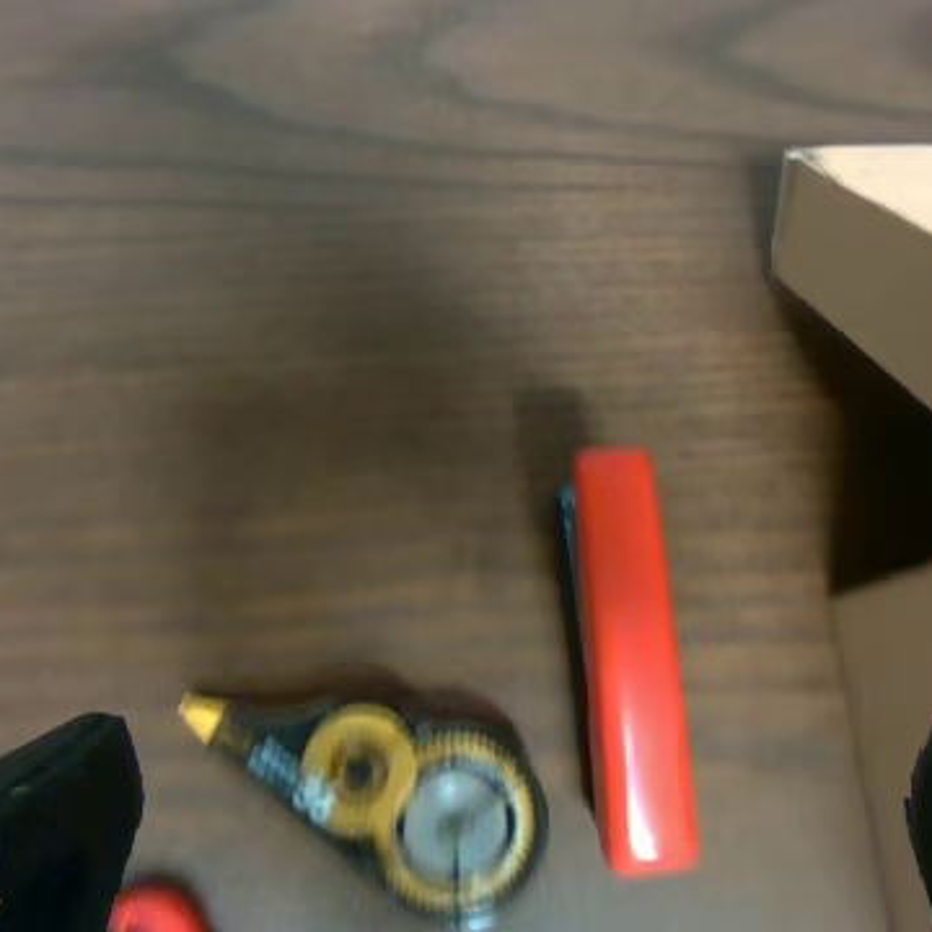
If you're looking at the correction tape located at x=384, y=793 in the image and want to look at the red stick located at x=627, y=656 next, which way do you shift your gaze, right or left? right
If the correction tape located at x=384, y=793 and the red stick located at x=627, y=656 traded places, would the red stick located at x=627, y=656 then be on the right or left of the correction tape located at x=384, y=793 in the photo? left
